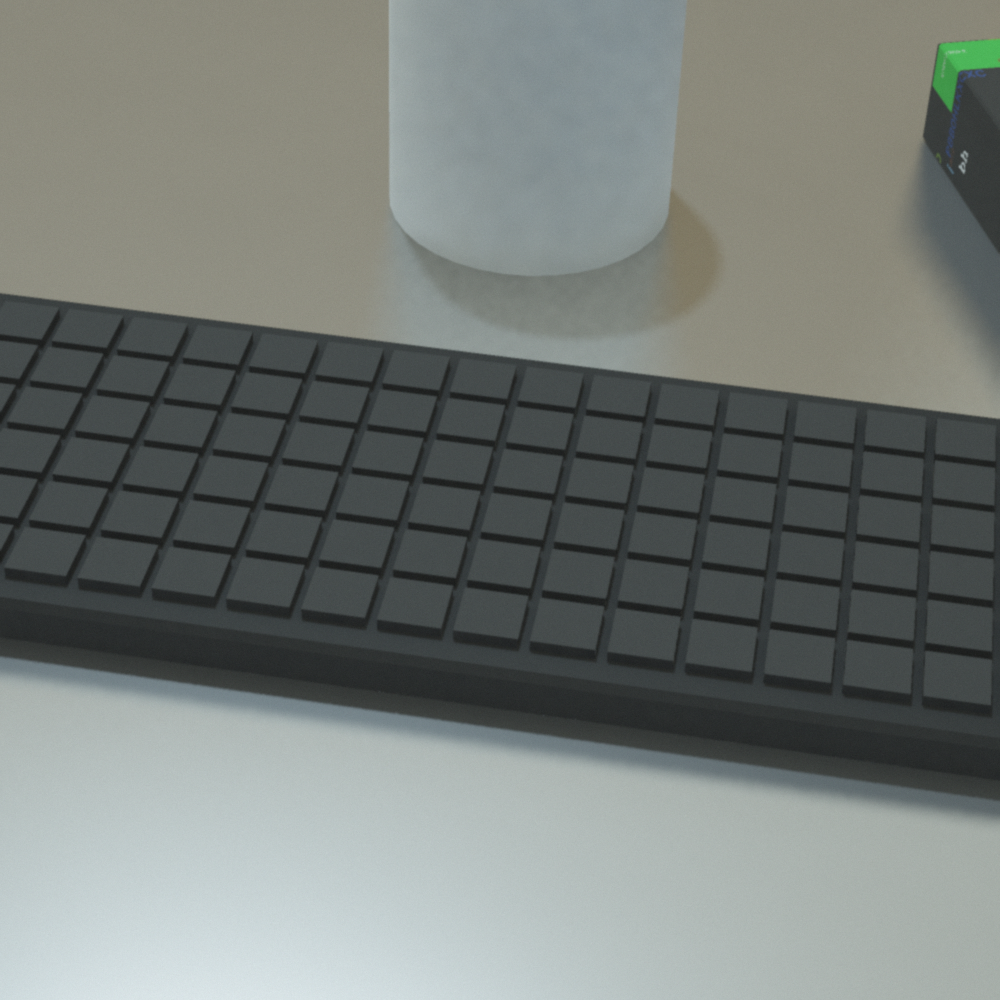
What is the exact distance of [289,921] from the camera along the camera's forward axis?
1.711 ft

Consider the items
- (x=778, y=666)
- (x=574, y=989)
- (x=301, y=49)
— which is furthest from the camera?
(x=301, y=49)

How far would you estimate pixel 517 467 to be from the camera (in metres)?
0.62

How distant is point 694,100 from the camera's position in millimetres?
808

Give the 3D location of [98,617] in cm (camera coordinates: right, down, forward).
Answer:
(-9.9, 2.9, 57.8)

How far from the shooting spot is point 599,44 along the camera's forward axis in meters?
0.68

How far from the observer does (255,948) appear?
0.52 meters

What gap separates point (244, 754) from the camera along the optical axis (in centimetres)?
56.1

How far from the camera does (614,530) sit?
0.60 meters

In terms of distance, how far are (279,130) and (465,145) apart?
0.356 feet

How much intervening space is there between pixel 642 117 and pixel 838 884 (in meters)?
0.26

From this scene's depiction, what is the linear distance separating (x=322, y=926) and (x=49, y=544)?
5.22 inches

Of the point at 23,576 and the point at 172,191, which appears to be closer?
the point at 23,576

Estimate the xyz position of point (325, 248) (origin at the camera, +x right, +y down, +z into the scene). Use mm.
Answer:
(-54, -78, 730)

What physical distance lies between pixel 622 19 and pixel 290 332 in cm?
13.1

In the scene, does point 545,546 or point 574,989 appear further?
point 545,546

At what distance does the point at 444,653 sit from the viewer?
56.9 cm

